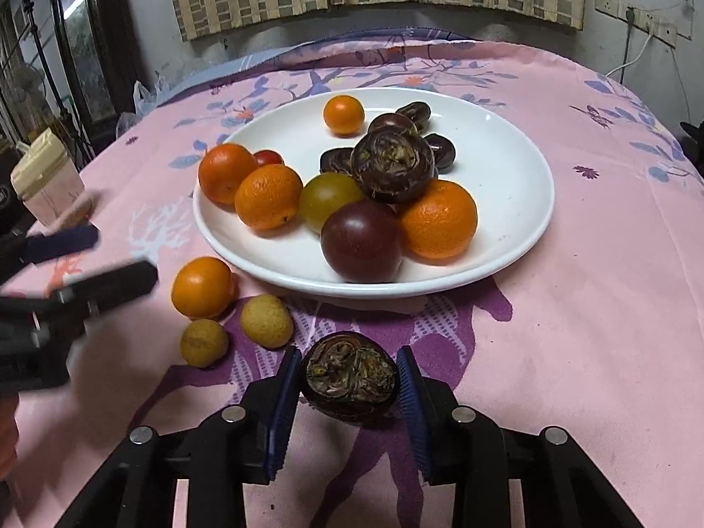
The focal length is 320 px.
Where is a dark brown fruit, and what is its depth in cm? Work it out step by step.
Position in the image: (361, 241)
Endpoints: (320, 241), (401, 241)
Apparent span = 401 - 320 = 81 px
Physical span ~ 3.8 cm
Distance from the camera = focal length * physical span / apparent span = 320 * 3.8 / 81 = 15.0 cm
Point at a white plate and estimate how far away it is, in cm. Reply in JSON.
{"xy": [509, 180], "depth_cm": 20.9}
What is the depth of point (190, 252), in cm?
21.0
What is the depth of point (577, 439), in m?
0.10
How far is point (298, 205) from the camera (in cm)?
18.4
